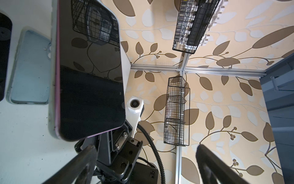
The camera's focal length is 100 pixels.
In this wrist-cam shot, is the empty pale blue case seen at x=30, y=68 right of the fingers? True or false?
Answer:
false
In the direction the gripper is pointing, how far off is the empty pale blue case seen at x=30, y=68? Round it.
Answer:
approximately 17 centimeters
